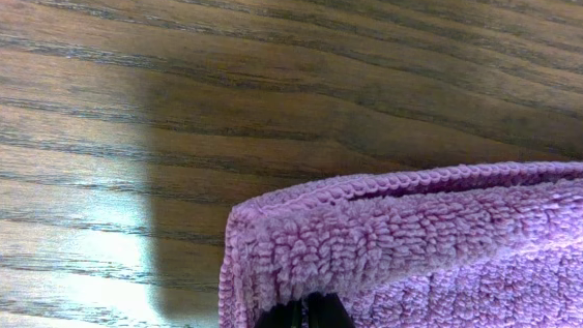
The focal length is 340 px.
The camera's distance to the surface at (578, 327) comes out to four inches.
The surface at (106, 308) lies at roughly four inches from the camera.
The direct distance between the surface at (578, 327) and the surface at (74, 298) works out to six inches.
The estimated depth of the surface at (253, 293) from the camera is three inches.
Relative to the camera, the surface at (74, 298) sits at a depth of four inches.
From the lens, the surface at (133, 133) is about three inches away.
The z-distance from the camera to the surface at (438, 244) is three inches.
